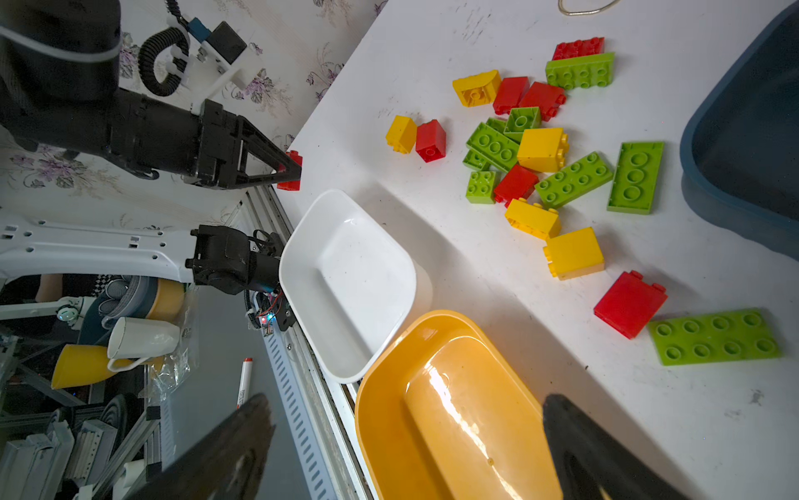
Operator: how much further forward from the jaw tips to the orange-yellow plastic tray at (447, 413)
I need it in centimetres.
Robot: About 13.0 cm, forward only.
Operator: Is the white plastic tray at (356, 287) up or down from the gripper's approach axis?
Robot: In the end effector's frame, pointing straight at the white plastic tray at (356, 287) requires the gripper to move down.
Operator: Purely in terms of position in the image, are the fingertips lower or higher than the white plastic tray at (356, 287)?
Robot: The fingertips are lower in the image.
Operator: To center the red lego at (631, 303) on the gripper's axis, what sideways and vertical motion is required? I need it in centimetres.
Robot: The alignment correction needed for the red lego at (631, 303) in the gripper frame is 17.8 cm to the right and 4.7 cm down.
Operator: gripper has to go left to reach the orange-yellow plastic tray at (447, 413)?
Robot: No
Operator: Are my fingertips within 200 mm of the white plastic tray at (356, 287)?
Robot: No
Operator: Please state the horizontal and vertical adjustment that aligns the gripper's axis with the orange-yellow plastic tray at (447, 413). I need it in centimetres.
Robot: Move 4.8 cm to the right and 19.4 cm down.
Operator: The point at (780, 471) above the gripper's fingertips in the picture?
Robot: No.
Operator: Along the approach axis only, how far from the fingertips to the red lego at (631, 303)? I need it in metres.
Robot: Estimated 0.114 m.
